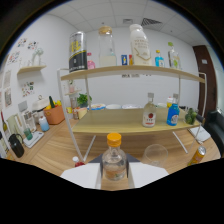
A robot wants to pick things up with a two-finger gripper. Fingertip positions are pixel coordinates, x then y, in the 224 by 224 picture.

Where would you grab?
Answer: [[69, 164], [87, 164]]

